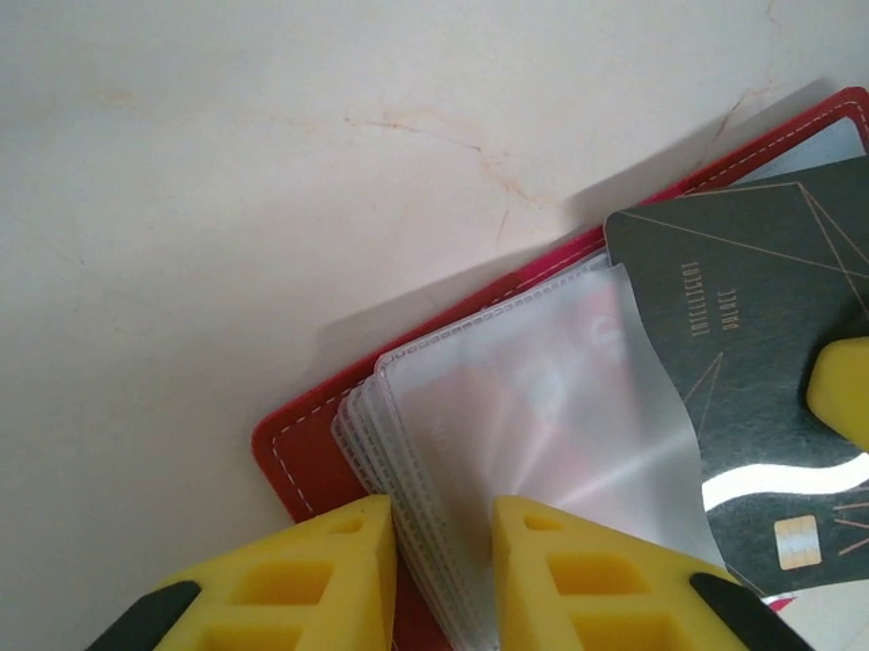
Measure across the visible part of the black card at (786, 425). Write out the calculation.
Physical size ~ 8.3 cm
Edge pixels: (734, 185), (821, 583)
Size in the image = sqrt((821 - 734)**2 + (583 - 185)**2) = 407 px
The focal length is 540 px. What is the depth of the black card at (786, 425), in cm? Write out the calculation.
Distance from the camera = focal length * physical size / size in the image = 540 * 8.3 / 407 = 11.0 cm
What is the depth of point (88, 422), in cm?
8.3
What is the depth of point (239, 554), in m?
0.07
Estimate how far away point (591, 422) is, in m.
0.10
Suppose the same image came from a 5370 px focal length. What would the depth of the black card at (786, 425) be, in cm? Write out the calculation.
Distance from the camera = focal length * physical size / size in the image = 5370 * 8.3 / 407 = 109.5 cm
